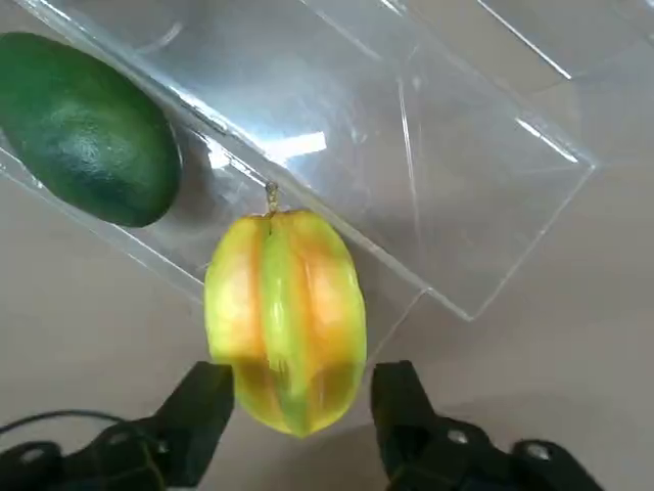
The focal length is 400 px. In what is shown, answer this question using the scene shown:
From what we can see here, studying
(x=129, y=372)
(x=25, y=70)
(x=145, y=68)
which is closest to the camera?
(x=25, y=70)

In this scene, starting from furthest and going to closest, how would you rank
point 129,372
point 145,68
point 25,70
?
point 129,372, point 145,68, point 25,70

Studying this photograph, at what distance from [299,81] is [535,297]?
0.658 feet

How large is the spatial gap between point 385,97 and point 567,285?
168mm

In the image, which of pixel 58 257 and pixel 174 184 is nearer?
pixel 174 184

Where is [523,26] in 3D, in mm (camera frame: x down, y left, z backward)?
(-132, -114, -230)

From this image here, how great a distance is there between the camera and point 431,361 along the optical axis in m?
0.259

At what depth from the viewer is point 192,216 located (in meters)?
0.237

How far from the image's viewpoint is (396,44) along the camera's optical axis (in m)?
0.228

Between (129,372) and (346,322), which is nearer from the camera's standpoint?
(346,322)

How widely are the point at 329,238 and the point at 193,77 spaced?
0.132 m

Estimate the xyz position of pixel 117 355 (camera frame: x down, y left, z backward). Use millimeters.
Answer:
(67, 135, -248)

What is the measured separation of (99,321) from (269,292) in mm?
150

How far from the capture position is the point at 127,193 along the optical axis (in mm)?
156

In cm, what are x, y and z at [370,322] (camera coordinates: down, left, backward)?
(4.7, -2.6, -25.3)

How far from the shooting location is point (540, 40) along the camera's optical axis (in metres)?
0.232

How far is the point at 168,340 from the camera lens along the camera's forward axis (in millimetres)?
248

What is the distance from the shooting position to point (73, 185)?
0.152 meters

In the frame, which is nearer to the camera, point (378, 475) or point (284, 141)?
point (284, 141)

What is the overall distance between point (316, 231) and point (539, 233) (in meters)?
0.159

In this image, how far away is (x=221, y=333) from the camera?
166mm

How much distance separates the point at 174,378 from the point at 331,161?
17.0 cm

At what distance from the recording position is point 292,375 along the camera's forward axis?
15.8 centimetres
